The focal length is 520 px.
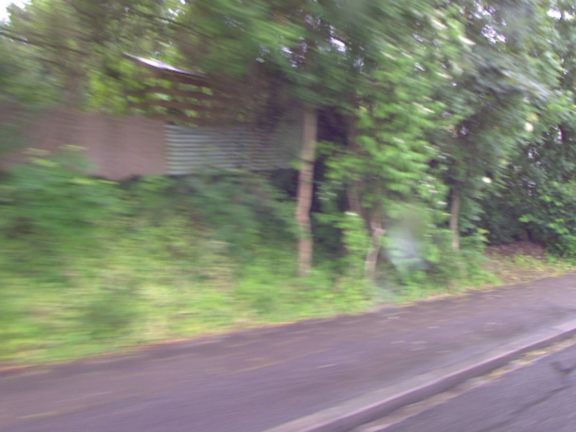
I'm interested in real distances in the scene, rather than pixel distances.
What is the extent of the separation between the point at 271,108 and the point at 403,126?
283 cm

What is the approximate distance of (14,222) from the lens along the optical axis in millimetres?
5699

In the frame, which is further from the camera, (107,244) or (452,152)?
(452,152)

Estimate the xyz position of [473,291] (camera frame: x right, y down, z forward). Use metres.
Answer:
(3.15, 1.23, 8.53)

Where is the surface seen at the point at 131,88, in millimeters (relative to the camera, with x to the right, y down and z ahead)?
(-2919, -2316, 10102)

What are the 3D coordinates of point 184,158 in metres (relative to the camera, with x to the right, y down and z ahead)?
(-1.84, -1.00, 9.54)

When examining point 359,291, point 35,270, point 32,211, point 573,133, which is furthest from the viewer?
point 573,133

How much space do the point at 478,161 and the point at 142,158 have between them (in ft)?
19.4

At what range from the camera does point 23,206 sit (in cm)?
594

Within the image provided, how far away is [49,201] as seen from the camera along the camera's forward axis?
578 cm

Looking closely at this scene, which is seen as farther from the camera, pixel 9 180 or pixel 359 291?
pixel 359 291

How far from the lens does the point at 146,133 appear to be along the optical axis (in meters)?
8.98

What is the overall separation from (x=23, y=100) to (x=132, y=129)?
1.57m

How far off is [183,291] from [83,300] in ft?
4.17

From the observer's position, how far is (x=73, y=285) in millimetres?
6106

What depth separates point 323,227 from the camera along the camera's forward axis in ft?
31.6

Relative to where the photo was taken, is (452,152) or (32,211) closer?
(32,211)

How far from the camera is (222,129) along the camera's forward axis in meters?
10.0

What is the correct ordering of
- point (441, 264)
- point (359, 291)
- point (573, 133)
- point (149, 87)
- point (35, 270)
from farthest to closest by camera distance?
point (573, 133)
point (149, 87)
point (441, 264)
point (359, 291)
point (35, 270)

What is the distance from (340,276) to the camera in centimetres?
772

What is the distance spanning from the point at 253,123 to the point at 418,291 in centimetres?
391

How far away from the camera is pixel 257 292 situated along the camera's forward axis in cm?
650

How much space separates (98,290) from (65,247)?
34.7 inches
